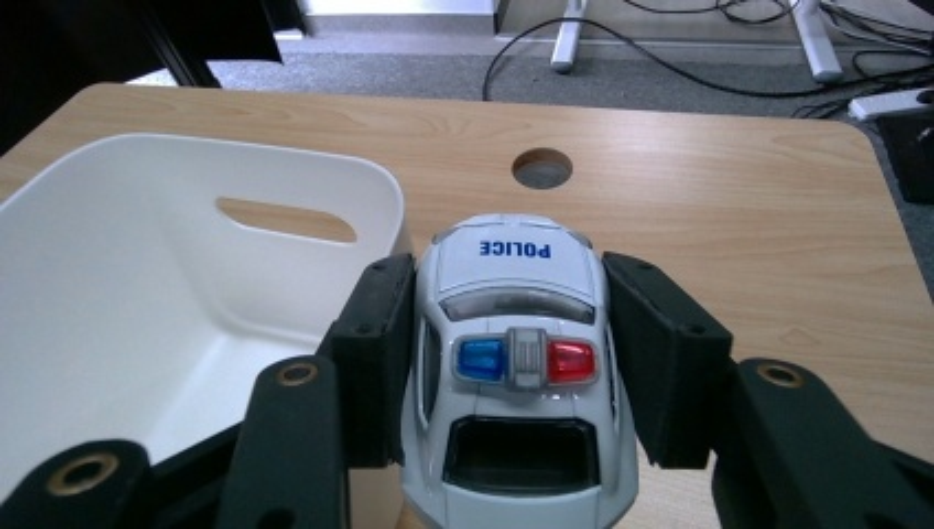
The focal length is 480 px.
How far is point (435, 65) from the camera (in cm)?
166.4
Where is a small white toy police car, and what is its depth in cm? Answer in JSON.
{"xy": [520, 437], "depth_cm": 7.8}
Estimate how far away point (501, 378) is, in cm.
7.8
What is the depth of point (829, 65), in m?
1.365
